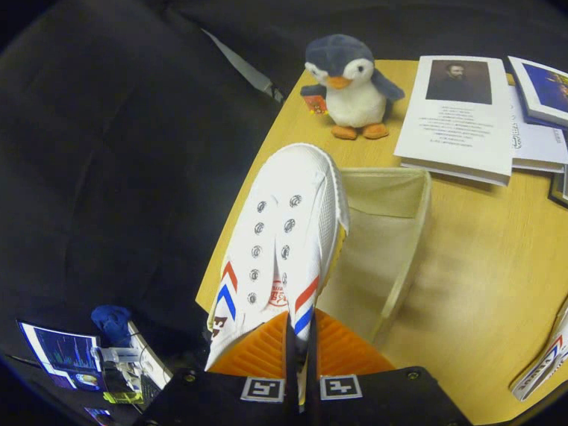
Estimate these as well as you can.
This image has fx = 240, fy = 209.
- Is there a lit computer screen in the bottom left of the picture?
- Yes, there is.
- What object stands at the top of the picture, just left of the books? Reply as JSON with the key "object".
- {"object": "stuffed penguin"}
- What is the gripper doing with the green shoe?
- The shoe is white, not green; the gripper is holding it.
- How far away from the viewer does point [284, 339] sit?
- 0.104 m
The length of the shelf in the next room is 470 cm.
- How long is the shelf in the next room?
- The shelf in the next room is 470 cm long.
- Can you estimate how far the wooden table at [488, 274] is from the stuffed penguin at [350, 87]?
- 0.371 m
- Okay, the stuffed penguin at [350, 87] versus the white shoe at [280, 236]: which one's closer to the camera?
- the white shoe
